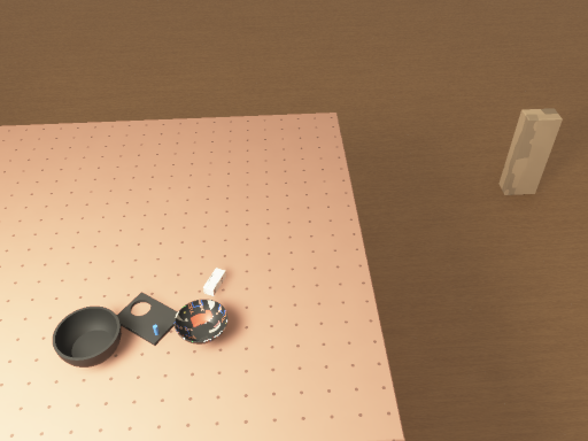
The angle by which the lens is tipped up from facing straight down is 47 deg.
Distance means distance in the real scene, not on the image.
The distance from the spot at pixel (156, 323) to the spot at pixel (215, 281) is 138 millimetres.
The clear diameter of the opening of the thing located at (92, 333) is 107 millimetres.
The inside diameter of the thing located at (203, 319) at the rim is 94 millimetres.
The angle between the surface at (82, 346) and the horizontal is 0 deg.
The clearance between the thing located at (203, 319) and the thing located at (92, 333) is 95 millimetres.
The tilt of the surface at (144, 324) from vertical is 90 deg.
